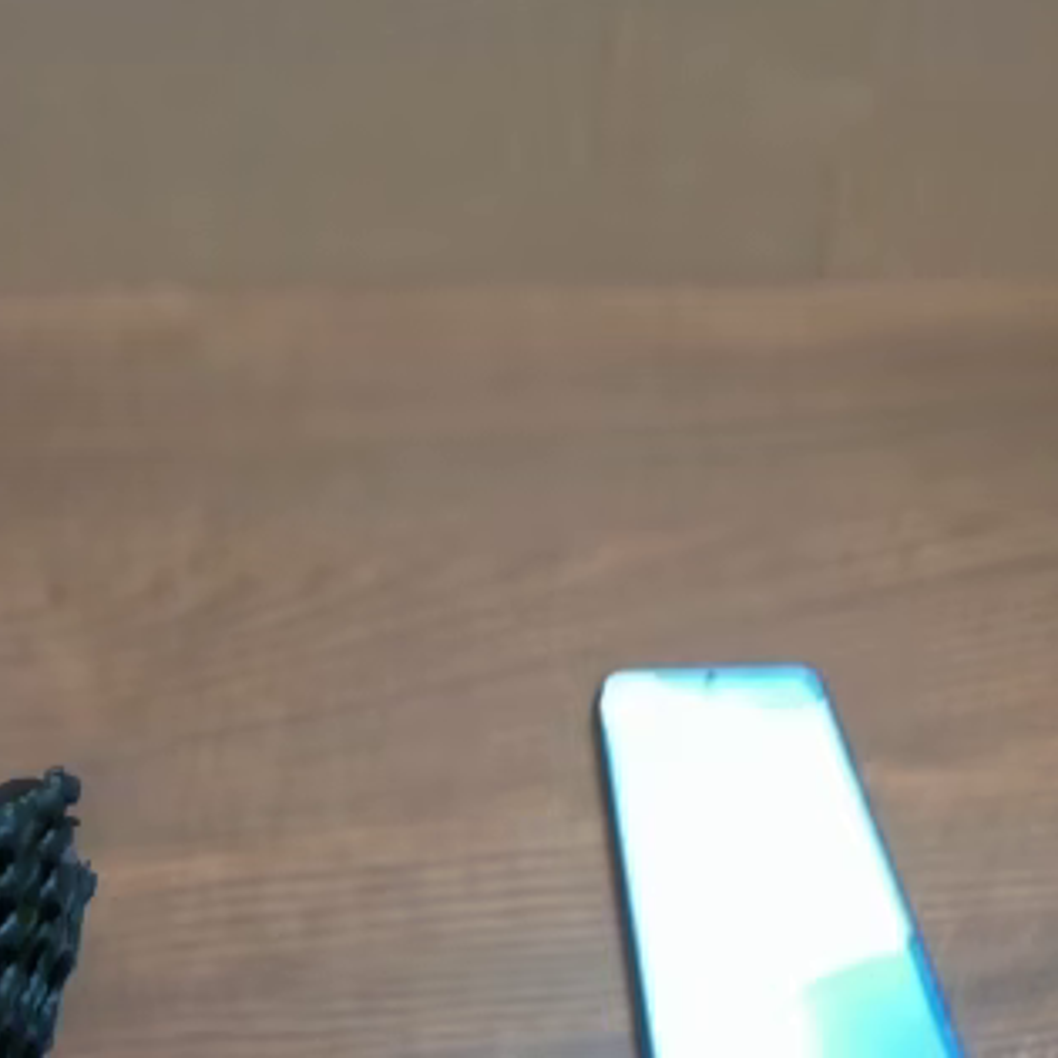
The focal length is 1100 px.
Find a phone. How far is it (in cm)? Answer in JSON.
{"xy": [784, 972], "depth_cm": 28.1}
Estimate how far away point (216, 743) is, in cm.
33.4
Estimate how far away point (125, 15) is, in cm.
52.5
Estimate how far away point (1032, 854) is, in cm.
32.2
